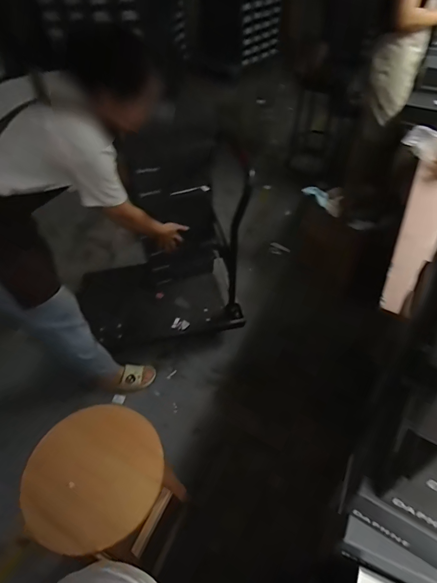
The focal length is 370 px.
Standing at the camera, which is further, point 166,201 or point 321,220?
point 321,220

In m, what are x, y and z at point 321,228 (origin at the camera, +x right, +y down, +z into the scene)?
(0.500, -0.304, 1.787)

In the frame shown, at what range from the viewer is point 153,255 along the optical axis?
158.9 centimetres

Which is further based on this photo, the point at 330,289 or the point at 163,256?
the point at 330,289

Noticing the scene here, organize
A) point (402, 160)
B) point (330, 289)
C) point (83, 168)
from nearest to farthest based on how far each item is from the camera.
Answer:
point (83, 168) → point (402, 160) → point (330, 289)

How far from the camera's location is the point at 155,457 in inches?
29.15

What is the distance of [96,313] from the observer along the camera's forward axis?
1462mm

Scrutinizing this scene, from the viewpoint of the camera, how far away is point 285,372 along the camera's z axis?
169.7cm

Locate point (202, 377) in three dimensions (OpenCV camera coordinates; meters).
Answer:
(-0.071, 0.372, 1.601)

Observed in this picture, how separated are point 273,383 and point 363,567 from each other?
3.754 feet

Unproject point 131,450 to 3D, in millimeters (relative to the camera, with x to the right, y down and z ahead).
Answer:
(-172, 317, 733)

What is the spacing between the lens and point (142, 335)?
4.962 feet

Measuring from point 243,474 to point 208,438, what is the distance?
0.206 metres

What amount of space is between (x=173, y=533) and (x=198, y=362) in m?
0.643

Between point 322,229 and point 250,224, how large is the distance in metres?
0.550

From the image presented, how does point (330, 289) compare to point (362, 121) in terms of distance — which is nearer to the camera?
point (330, 289)

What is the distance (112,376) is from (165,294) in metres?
0.419

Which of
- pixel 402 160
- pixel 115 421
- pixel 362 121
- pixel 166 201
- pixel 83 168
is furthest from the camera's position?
pixel 362 121

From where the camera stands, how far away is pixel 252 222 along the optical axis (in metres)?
2.239

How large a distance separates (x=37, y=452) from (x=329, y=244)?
57.82 inches

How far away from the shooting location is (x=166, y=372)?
1.545 m

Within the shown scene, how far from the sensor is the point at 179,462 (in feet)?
4.947

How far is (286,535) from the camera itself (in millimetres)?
824
